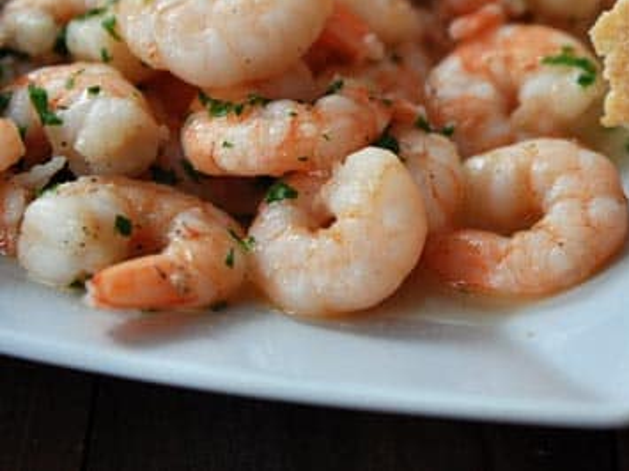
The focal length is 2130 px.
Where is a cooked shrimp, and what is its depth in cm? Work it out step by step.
Location: (137, 234)
Edge pixels: (22, 227), (245, 262)
Size in pixels = sqrt((245 - 22)^2 + (262 - 227)^2) = 226 px
Actual size ≈ 4.2 cm
Distance from the camera = focal length * actual size / size in pixels = 2130 * 4.2 / 226 = 39.6 cm
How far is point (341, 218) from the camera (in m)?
0.399
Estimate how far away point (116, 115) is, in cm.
41.6
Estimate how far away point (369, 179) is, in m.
0.400
